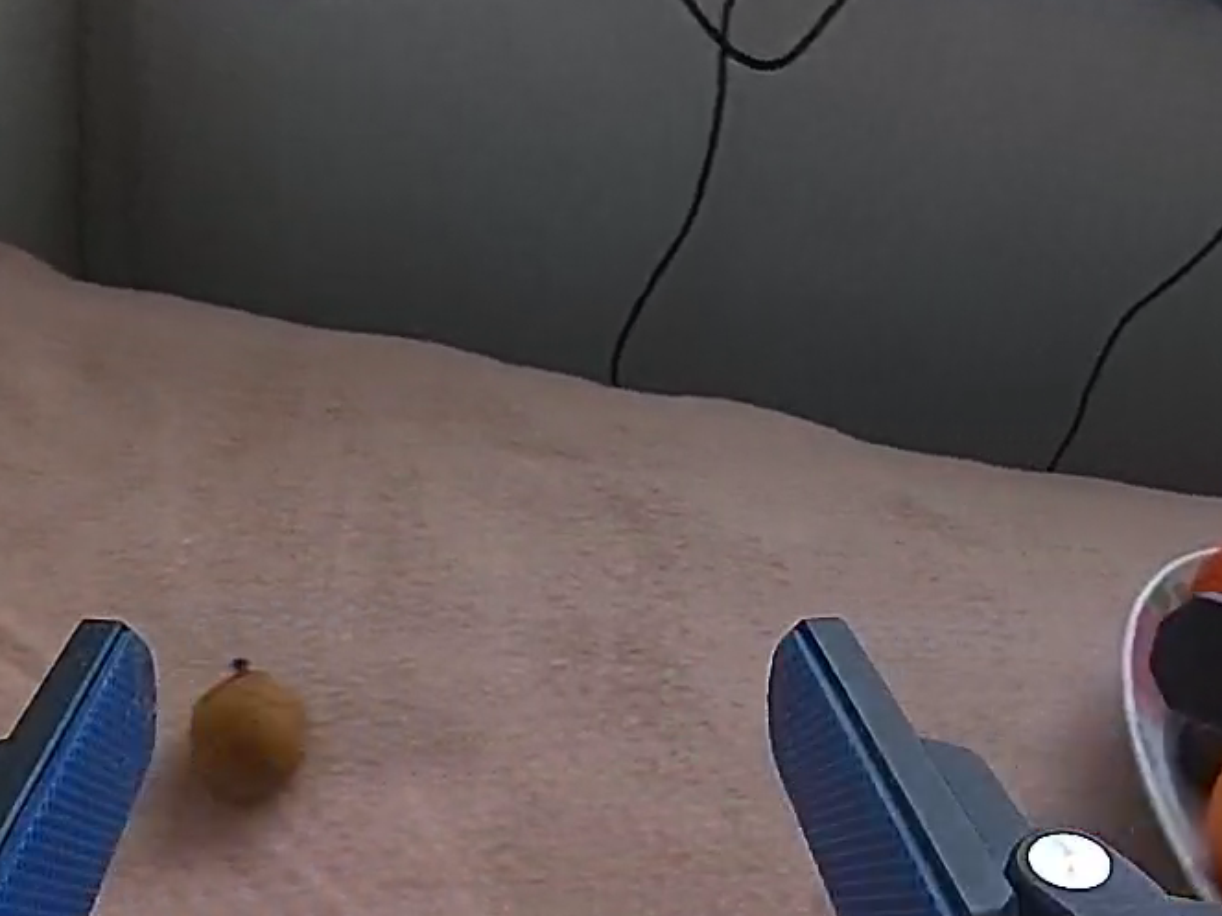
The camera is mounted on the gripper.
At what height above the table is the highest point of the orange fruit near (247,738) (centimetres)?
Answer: 2.0 centimeters
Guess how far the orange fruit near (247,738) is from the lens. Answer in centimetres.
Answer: 22.7 centimeters
